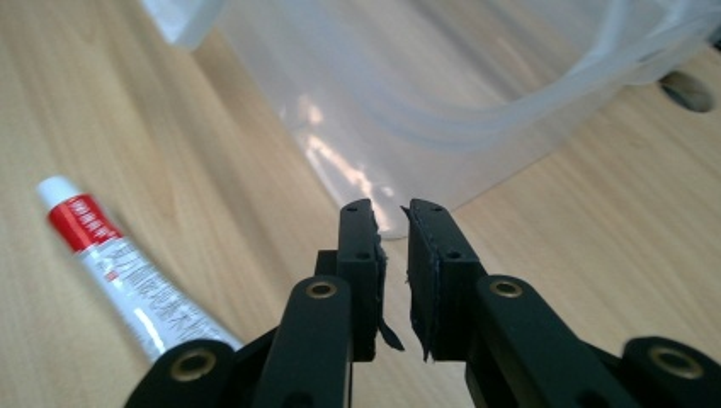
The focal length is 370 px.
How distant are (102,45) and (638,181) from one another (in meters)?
0.366

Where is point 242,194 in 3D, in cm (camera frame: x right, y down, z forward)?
(-6.3, -0.6, 20.0)

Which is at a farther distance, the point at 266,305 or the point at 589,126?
the point at 589,126

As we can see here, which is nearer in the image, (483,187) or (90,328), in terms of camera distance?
(90,328)

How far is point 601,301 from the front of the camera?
0.203 metres

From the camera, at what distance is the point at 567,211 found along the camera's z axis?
0.229m

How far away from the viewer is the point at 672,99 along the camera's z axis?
0.299m

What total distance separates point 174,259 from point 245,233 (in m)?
0.035

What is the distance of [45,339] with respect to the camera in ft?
0.510

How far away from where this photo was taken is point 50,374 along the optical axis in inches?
5.91

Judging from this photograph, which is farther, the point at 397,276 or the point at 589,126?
the point at 589,126

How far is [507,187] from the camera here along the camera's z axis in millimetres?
230

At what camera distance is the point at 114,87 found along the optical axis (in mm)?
221

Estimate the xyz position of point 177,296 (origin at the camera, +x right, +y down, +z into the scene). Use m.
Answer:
(-0.078, 0.039, 0.158)

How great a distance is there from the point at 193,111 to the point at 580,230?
24.5 cm

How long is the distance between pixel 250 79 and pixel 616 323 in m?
0.259

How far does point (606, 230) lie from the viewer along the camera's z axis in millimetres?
226

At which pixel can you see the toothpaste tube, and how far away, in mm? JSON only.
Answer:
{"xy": [128, 276], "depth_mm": 155}
